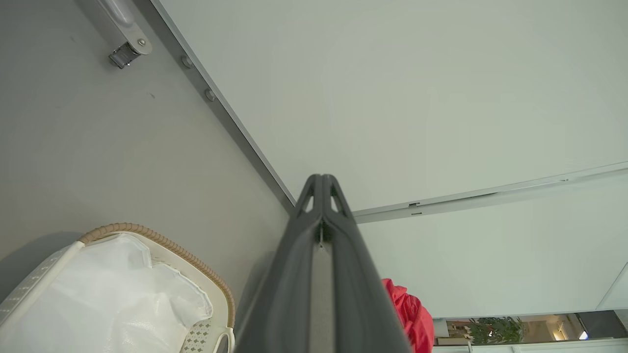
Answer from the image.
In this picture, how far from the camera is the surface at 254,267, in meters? 0.739 meters
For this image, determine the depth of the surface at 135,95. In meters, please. 0.525 meters
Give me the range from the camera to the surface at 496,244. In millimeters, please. 837 millimeters
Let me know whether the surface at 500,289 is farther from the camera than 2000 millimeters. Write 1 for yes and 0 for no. 0
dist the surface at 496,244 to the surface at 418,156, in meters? 0.494 meters
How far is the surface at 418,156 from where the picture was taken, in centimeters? 67.9 centimeters
